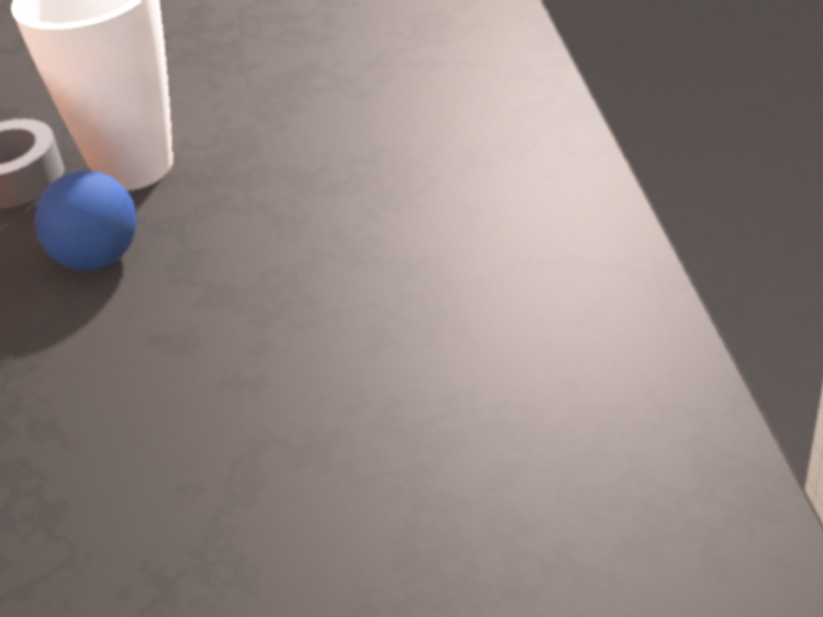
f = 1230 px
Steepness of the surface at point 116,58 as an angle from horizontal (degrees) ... 84
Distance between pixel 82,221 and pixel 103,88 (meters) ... 0.07
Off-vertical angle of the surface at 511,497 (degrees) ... 90
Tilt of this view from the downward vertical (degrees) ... 49
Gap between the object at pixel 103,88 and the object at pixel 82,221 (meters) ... 0.03
